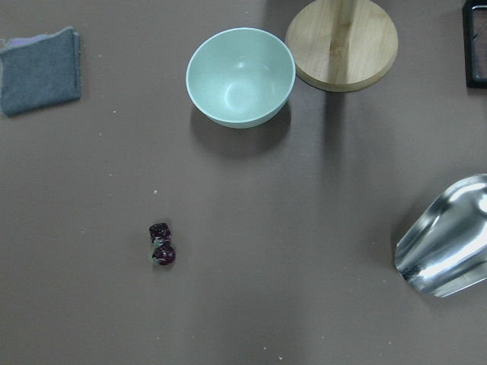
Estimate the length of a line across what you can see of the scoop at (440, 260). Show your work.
True size ≈ 10.6 cm
Edges: (440, 195), (440, 296)
Size in the image = 296 - 195 = 101 px
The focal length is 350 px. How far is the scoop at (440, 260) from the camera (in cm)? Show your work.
Distance from the camera = focal length · true size / size in the image = 350 · 10.6 / 101 = 36.7 cm
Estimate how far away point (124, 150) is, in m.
0.480
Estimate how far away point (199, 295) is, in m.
0.411
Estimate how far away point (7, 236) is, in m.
0.464
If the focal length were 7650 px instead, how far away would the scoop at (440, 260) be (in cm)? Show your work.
Distance from the camera = focal length · true size / size in the image = 7650 · 10.6 / 101 = 802.9 cm
